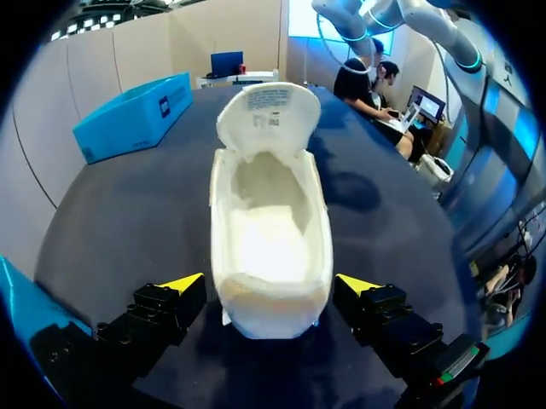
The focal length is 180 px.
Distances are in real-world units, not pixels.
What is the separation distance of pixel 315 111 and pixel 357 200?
18.9 cm

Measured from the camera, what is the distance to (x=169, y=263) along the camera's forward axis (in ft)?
0.61

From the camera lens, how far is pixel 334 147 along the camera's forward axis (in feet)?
1.20

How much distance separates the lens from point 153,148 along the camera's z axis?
35.5 cm

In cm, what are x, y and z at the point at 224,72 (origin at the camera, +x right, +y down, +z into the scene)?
(-43.3, -128.1, 128.8)

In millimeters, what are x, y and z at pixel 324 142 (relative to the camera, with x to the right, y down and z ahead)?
(121, -150, 378)

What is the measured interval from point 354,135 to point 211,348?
1.749 ft

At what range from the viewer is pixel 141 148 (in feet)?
1.16

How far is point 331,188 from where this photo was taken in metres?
0.28

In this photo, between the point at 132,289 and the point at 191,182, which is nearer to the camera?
the point at 132,289

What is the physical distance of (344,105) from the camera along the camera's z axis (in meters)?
0.62

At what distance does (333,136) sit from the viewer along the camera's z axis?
404 millimetres

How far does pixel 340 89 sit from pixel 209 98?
0.99 m

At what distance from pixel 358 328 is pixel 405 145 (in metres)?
1.37

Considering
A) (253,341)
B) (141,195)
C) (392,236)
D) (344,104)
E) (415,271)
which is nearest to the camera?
(253,341)

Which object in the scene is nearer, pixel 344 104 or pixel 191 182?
pixel 191 182

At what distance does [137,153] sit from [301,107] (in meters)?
0.42

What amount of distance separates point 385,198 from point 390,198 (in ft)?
0.04

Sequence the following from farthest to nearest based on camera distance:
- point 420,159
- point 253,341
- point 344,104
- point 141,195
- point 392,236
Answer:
point 420,159 > point 344,104 > point 141,195 > point 392,236 > point 253,341

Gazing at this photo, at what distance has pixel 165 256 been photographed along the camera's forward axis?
0.628 ft

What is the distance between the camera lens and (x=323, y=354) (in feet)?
0.43

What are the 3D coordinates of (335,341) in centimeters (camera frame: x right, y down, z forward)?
(6.6, 13.6, 13.9)

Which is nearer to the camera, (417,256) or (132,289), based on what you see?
(132,289)
